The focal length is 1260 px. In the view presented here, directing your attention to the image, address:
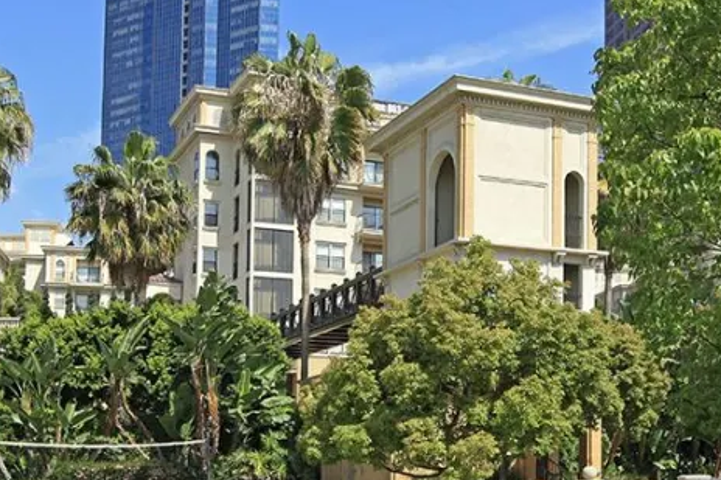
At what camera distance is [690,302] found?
11998 millimetres

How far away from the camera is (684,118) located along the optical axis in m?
11.4

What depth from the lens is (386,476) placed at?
32.8 m

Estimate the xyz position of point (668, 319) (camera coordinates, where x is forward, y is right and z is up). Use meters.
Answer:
(11.83, 2.93, -0.75)

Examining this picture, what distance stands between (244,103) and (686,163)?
28.9m

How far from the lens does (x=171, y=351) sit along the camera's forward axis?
38370 mm

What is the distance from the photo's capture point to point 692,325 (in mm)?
12361

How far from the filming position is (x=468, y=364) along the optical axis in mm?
21640

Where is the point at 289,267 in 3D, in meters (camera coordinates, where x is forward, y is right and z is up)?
(68.01, -3.80, -1.53)

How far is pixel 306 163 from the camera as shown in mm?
38080

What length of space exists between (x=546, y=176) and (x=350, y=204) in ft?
105

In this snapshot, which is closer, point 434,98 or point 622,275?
point 434,98

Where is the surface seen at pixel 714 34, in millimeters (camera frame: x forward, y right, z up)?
(11524, 3245, 1879)

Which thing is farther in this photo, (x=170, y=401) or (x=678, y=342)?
(x=170, y=401)

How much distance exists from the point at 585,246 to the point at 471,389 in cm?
1611

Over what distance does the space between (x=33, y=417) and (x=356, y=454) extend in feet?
51.9

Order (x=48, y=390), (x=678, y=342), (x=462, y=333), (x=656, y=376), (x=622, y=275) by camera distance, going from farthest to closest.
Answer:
(x=622, y=275) → (x=48, y=390) → (x=656, y=376) → (x=462, y=333) → (x=678, y=342)

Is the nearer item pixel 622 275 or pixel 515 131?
pixel 515 131

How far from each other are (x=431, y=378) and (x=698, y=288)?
10445 mm

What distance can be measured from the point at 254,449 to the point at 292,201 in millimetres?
7824

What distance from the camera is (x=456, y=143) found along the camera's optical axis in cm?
3653

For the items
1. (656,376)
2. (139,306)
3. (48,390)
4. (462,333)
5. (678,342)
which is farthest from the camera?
(139,306)

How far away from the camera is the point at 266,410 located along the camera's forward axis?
118ft
